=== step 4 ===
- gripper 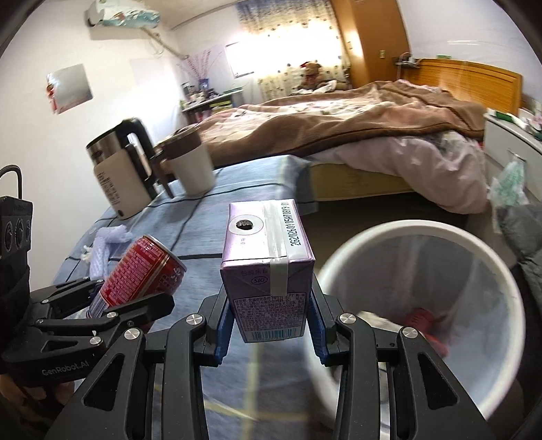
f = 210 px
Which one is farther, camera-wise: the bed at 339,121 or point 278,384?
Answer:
bed at 339,121
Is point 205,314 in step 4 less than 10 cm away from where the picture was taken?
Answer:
yes
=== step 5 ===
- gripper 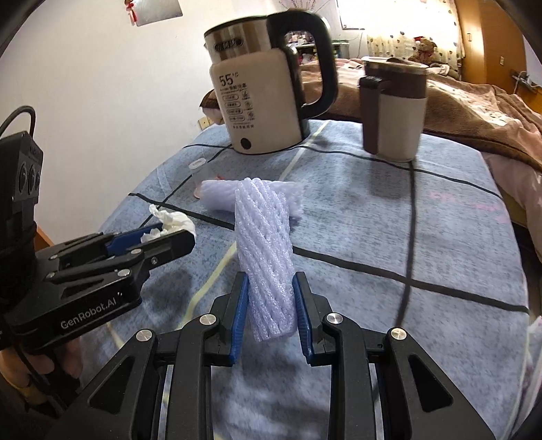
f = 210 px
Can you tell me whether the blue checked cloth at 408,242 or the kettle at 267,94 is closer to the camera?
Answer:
blue checked cloth
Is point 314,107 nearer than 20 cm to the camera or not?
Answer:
no
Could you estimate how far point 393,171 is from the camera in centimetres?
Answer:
22.6
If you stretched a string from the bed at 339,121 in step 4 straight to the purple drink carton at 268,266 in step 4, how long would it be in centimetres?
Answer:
73.2
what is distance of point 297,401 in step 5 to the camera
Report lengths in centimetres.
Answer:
9.6
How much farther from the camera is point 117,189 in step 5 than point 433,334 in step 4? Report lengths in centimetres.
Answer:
79.7
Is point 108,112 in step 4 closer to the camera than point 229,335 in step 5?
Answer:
no
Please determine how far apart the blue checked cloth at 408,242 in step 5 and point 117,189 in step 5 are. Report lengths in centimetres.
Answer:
134.2
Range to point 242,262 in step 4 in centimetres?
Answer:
7.6
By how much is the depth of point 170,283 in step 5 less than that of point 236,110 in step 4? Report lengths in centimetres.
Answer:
157.6
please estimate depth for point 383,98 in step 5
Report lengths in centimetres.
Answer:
18.9
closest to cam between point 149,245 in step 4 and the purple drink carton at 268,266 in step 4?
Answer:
purple drink carton at 268,266 in step 4
